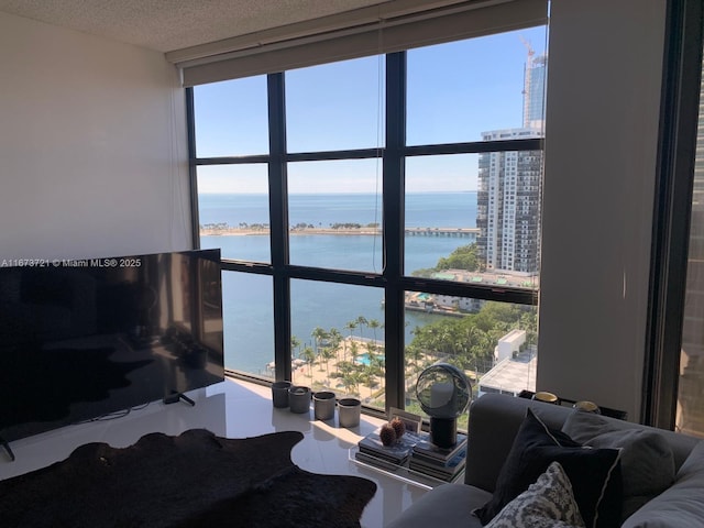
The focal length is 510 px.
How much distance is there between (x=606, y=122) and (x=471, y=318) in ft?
4.13

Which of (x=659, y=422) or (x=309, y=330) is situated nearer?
(x=659, y=422)

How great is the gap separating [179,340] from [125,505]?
1255mm

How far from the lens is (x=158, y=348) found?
337 cm

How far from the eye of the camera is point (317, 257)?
3.65 m

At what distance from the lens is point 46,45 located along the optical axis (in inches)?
127

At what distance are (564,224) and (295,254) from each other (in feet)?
6.35

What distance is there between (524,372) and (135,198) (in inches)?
115

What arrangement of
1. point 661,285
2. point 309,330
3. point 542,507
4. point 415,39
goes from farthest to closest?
point 309,330 → point 415,39 → point 661,285 → point 542,507

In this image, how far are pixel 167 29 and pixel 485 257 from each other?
2.49m

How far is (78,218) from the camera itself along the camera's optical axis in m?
3.45

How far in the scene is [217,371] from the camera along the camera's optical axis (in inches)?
146

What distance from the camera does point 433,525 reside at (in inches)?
67.1

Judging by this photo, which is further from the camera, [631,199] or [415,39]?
[415,39]

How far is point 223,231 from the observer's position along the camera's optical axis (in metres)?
4.11

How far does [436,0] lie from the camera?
2719 mm

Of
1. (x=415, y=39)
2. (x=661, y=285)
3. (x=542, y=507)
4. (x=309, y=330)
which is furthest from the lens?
(x=309, y=330)

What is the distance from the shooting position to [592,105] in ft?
7.86

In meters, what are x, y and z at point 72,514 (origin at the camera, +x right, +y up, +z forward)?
(-1.26, -1.13, 2.31)

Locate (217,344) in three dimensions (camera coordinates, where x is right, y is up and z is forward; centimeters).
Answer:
(-97, -58, 368)

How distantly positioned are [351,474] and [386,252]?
1.34 meters

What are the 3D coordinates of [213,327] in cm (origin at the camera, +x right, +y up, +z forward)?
(-98, -45, 364)

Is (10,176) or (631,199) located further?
(10,176)
